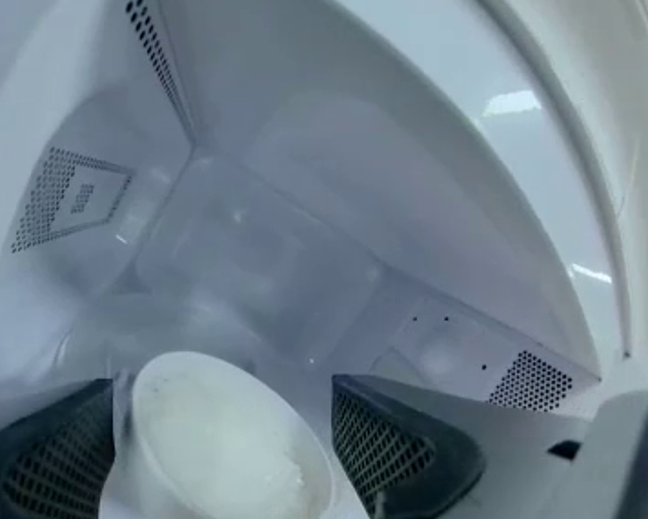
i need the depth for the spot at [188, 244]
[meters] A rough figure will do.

The estimated depth of the spot at [188, 244] from the camera is 0.26 meters.

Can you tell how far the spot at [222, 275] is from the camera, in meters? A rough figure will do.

The spot at [222, 275] has a depth from the camera of 0.29 meters.

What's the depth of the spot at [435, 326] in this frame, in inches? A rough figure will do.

From the lens, the spot at [435, 326] is about 11 inches away.

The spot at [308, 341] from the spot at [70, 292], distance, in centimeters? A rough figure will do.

The estimated distance from the spot at [70, 292] to the spot at [308, 341] is 27 centimeters.

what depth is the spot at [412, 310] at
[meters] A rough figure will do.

The z-distance from the camera to the spot at [412, 310] is 0.30 meters.

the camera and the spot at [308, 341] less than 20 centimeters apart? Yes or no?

No

